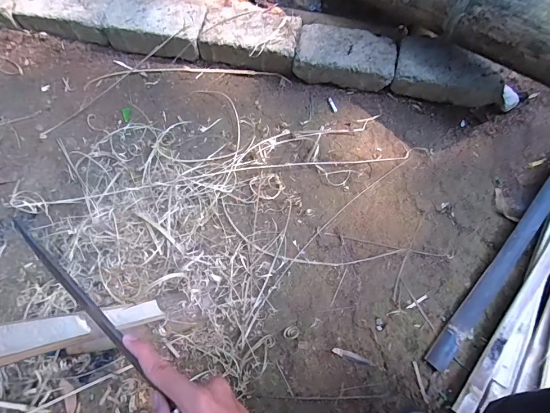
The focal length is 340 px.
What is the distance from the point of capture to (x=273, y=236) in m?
0.622

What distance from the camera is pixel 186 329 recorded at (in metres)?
0.560

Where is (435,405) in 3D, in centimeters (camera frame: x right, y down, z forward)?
(25.0, 31.0, 53.3)

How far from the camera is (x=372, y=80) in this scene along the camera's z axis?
706mm

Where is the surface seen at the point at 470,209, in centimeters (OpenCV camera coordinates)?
(37.7, 0.5, 66.0)

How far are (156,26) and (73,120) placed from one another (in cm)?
26.8

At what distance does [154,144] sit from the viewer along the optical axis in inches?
27.80

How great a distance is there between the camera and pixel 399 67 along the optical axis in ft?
2.250

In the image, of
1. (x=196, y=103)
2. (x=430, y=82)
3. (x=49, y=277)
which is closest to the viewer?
(x=49, y=277)

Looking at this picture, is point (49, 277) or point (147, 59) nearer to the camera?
point (49, 277)

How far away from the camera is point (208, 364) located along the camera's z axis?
0.552m

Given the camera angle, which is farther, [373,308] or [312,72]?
[312,72]

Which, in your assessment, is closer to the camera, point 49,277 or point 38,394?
point 38,394

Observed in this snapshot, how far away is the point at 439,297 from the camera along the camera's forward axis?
1.954 ft

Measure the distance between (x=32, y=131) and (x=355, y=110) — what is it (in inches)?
27.13

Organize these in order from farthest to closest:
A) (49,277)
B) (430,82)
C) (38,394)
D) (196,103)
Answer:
(196,103), (430,82), (49,277), (38,394)

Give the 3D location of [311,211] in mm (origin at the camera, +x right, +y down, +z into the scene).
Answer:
(70, 10, 652)

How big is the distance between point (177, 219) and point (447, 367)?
0.514 meters

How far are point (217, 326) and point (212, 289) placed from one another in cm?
6.2

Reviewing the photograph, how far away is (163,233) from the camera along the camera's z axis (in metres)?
0.584

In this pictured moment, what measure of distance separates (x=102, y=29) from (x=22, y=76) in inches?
8.53

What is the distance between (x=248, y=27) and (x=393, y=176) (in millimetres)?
438

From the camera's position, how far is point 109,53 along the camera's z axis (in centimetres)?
79.0
